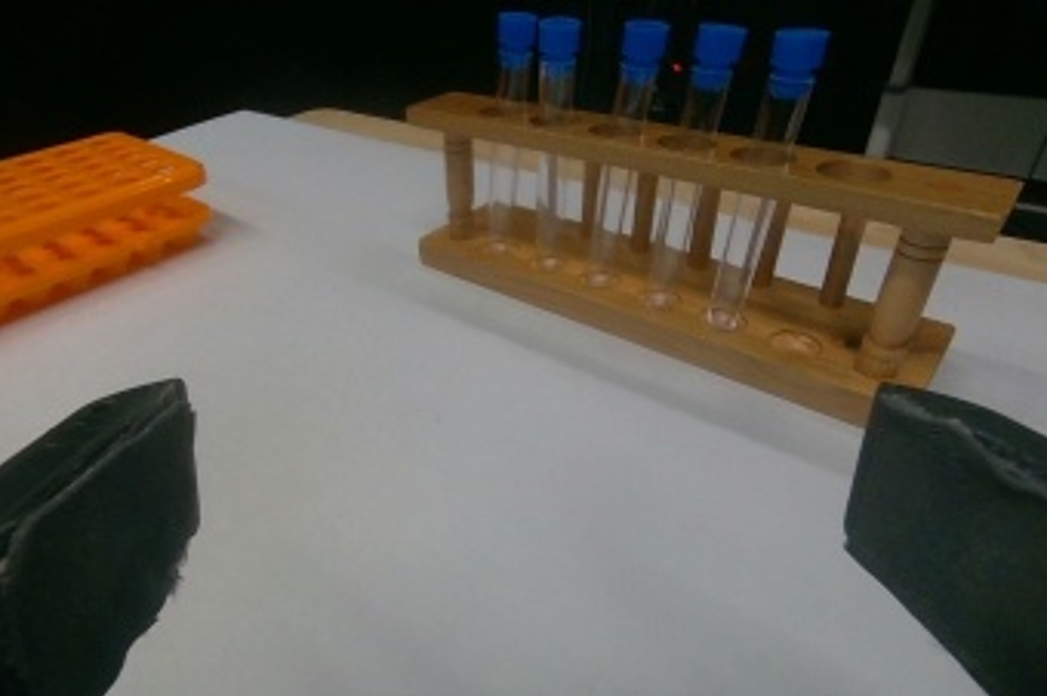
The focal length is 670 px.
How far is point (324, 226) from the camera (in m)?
0.426
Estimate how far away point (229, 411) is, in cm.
27.9
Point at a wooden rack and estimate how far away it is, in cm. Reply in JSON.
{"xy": [820, 346], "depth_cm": 26.5}
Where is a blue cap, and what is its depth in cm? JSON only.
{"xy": [555, 38], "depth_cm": 26.1}
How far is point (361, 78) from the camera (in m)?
1.639
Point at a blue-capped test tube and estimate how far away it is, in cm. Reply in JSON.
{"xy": [799, 41], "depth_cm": 21.8}
